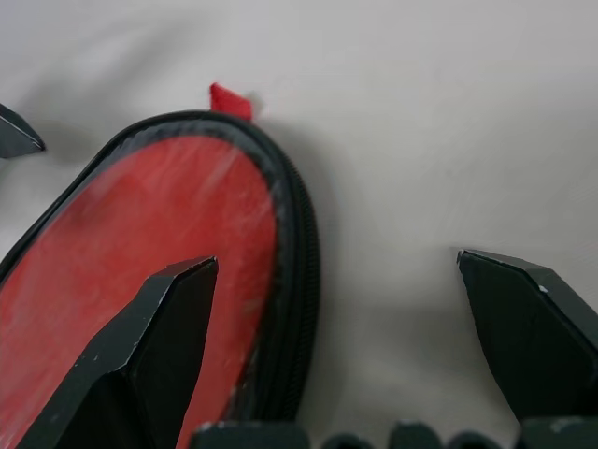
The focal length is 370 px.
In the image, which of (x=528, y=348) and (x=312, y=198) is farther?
(x=312, y=198)

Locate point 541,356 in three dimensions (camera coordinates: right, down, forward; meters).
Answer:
(0.047, 0.025, 0.068)

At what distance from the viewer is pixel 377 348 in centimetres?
9.9

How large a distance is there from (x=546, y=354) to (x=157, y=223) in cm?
13.3

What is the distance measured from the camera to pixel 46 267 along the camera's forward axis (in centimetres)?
16.3

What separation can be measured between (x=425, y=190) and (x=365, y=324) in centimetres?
4.6

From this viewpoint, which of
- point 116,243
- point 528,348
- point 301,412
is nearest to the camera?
point 528,348

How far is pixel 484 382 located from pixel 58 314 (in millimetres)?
157

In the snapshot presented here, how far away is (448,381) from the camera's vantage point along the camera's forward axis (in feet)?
0.294

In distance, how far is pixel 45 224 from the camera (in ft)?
0.577

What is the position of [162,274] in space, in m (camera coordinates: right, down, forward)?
(-0.029, 0.011, 0.081)

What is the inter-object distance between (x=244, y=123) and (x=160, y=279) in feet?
0.290

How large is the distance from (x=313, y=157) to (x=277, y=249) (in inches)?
1.71

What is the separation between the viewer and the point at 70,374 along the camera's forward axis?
0.057m

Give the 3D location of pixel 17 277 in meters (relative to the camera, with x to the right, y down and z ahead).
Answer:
(-0.128, 0.025, 0.169)

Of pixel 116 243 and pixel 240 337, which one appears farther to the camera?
pixel 116 243

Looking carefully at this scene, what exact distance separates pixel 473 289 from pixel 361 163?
0.184 feet

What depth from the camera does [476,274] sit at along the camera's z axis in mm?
87

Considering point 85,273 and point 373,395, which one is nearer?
point 373,395

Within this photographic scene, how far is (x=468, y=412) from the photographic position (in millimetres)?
85

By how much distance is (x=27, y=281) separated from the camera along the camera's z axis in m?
0.166

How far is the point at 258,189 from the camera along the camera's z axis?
130 mm

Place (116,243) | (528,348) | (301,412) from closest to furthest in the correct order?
(528,348) < (301,412) < (116,243)
